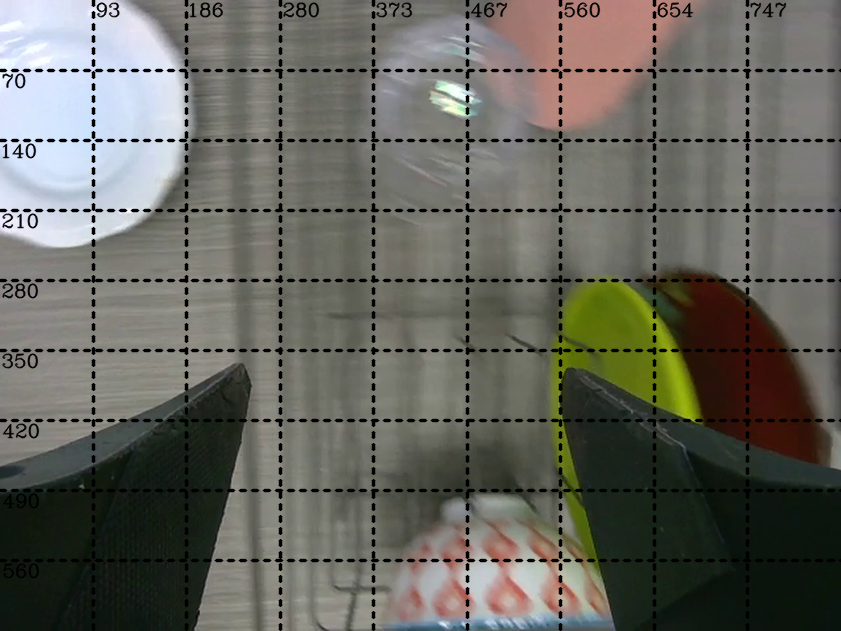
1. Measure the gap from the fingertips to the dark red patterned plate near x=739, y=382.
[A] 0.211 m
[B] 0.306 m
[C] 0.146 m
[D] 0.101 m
C
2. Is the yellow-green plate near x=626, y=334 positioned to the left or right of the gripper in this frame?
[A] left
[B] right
B
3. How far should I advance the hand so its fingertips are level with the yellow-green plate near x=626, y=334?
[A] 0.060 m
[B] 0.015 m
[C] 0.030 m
A
